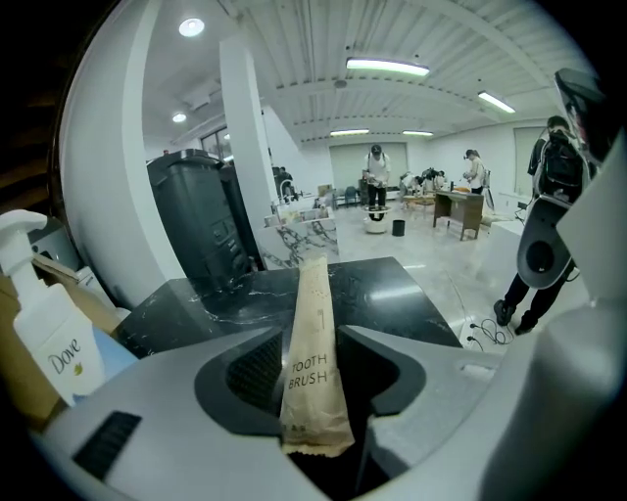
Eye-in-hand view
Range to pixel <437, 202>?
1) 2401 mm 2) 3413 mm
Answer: 1)
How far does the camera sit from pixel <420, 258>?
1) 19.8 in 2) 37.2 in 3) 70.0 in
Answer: 3)
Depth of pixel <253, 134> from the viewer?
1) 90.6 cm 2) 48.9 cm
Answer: 1)
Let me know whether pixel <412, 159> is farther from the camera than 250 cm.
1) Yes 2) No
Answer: 1)
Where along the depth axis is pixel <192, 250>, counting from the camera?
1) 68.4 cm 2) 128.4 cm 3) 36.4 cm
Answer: 1)
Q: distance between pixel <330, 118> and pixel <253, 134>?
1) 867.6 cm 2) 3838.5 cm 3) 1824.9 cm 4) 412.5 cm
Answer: 4)
